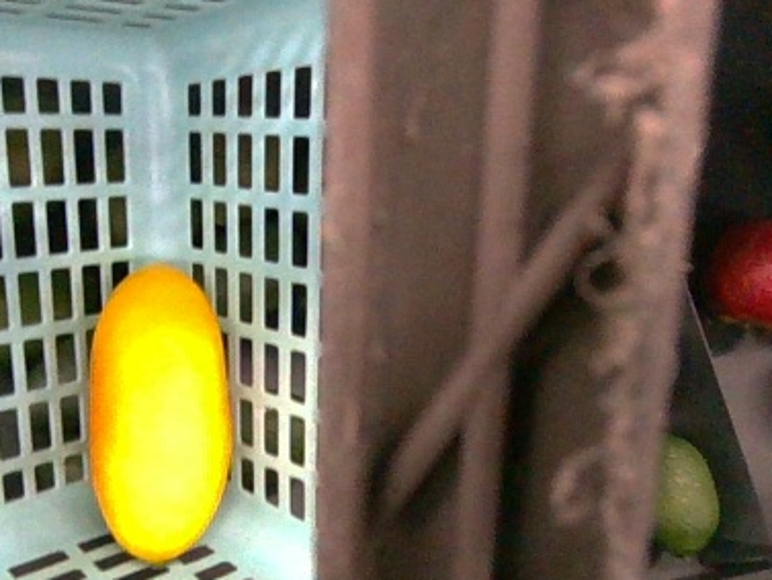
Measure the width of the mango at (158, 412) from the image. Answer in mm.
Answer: About 52 mm
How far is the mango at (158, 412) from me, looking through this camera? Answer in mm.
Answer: About 293 mm
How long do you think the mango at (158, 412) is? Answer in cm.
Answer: About 11.2 cm
